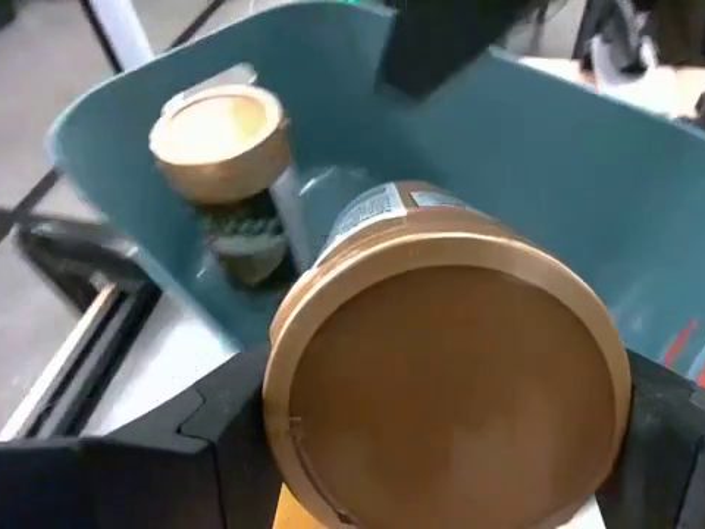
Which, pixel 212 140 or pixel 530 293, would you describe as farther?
pixel 212 140

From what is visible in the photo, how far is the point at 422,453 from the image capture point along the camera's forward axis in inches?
3.12

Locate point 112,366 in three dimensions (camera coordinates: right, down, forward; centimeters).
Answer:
(-13.6, 5.8, 27.9)

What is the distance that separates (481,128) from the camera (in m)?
0.254

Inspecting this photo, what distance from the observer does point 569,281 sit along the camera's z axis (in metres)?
0.071

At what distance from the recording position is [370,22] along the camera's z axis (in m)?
0.283

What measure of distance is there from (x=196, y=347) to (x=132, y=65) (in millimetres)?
2104

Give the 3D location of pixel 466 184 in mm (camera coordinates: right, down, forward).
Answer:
(69, -48, 283)

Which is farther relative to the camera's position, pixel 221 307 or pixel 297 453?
pixel 221 307

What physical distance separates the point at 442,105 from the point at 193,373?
20.8 cm

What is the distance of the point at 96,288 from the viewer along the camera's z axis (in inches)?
12.64

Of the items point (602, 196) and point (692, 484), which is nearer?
point (692, 484)

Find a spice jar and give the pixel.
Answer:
(445, 375)

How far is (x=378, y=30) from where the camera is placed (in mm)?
281

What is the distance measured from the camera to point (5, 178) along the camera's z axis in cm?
189.8

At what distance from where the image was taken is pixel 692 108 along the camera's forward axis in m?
0.362

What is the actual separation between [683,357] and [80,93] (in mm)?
2664

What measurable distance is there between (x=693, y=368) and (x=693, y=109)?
331mm
